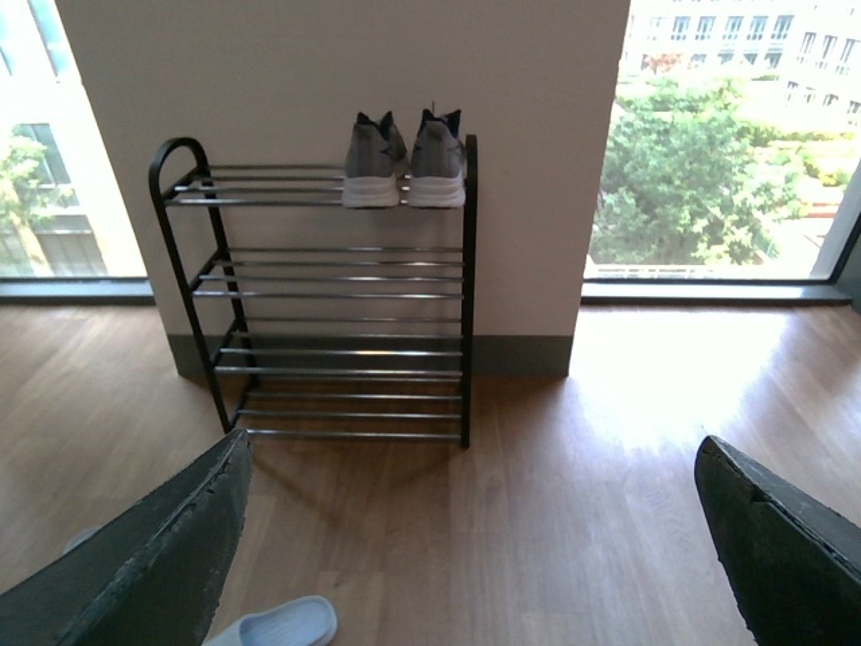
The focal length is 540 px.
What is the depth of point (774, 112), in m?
1.37
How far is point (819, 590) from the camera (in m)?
0.07
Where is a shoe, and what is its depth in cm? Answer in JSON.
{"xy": [374, 164], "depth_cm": 73.3}
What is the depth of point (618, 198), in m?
1.51
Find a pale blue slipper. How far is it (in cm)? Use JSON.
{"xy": [303, 622], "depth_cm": 77.1}
